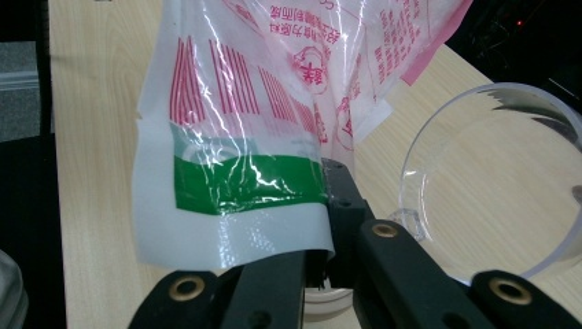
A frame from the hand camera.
**I'm checking: point (x=187, y=232) further than 4.8 centimeters from the camera? True or false?**
true

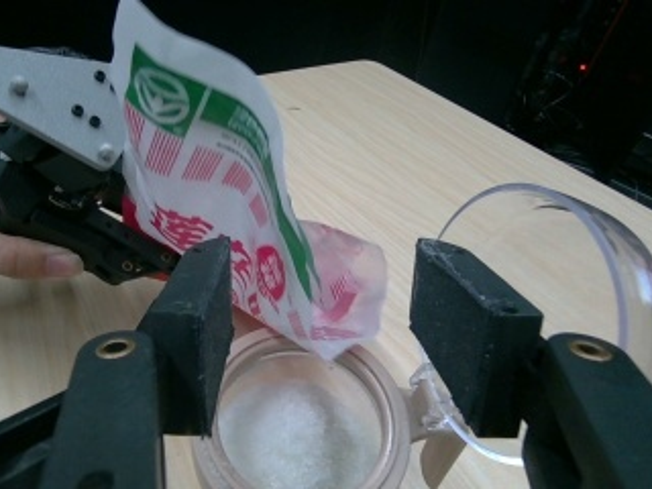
**I'm checking: point (x=443, y=168) further than 30 centimeters from the camera? True or false?**
true

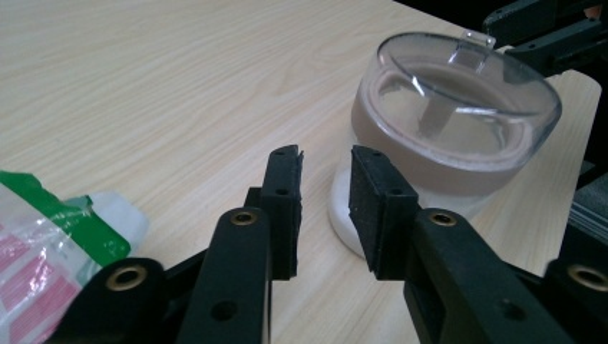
**I'm checking: point (x=52, y=271) further than 20 centimeters from the camera? True or false?**
false

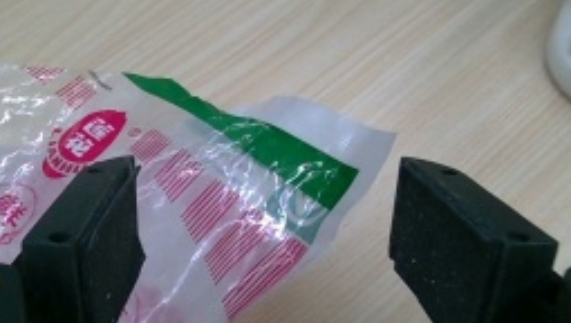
**I'm checking: the plastic bag at (x=178, y=236) further than 32 centimeters from the camera? True or false?**
false

